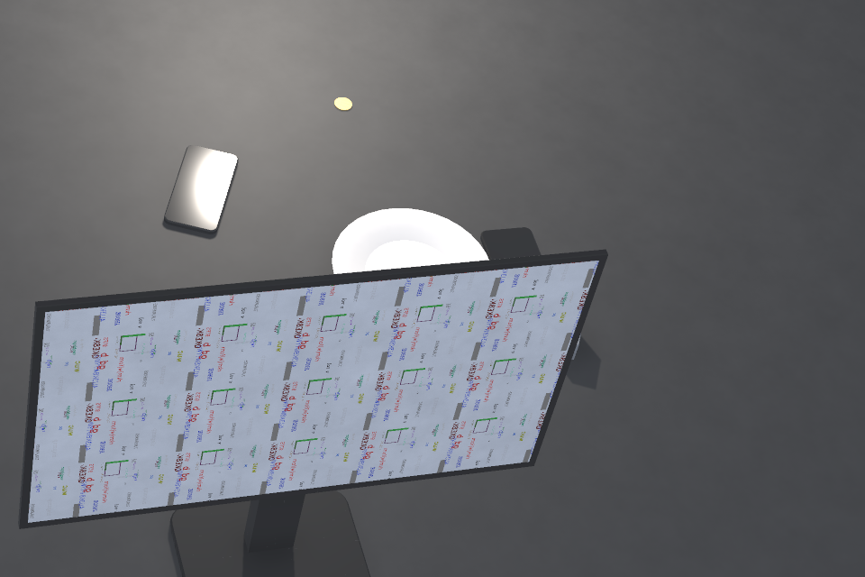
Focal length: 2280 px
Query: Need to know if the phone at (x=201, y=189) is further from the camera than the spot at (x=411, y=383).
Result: Yes.
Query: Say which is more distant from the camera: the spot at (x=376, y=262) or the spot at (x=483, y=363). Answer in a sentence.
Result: When the spot at (x=376, y=262) and the spot at (x=483, y=363) are compared by camera distance, the farther is the spot at (x=376, y=262).
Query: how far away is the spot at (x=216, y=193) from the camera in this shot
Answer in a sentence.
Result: The spot at (x=216, y=193) lies at roughly 308 cm from the camera.
